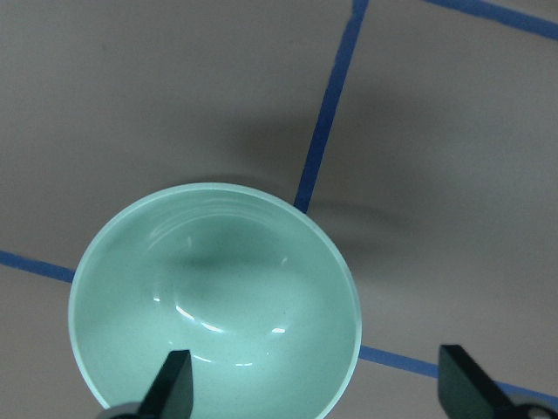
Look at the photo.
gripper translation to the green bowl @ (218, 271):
Left 5.3 centimeters; up 0.8 centimeters; forward 10.0 centimeters.
